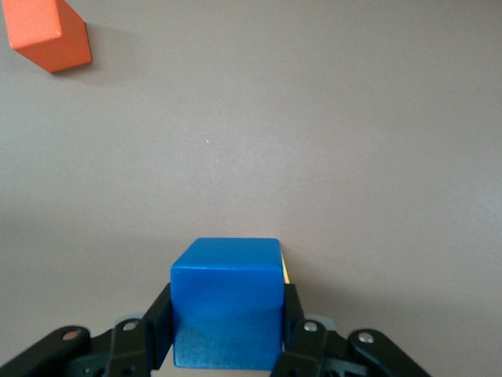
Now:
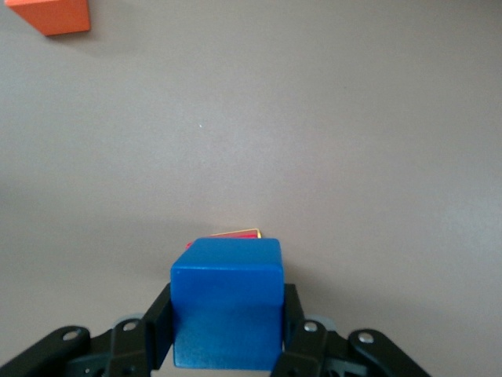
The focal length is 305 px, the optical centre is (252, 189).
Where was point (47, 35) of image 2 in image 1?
[52, 72]
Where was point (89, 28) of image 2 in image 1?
[90, 60]
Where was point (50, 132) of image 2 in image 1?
[62, 164]
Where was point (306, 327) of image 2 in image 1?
on the gripper
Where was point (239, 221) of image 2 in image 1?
[256, 233]
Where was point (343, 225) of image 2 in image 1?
[364, 225]
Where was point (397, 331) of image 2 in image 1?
[437, 334]
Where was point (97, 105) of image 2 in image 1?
[105, 133]
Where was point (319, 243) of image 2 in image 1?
[342, 247]
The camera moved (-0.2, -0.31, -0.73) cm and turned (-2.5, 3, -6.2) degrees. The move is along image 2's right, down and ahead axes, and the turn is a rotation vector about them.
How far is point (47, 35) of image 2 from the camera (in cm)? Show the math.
Same point in image 1: (52, 72)
Lens distortion: small
Corrected for the turn = (52, 72) rotated by (2.5, -3, 6.2) degrees = (40, 29)
Disparity in x = 40 - 47 = -7 px, too small to triangulate
Depth by eye ~ 31.3 cm
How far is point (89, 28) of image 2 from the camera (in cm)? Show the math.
Same point in image 1: (90, 60)
Lens distortion: small
Corrected for the turn = (90, 60) rotated by (2.5, -3, 6.2) degrees = (82, 21)
Disparity in x = 82 - 89 = -7 px, too small to triangulate
Depth by eye ~ 31.0 cm
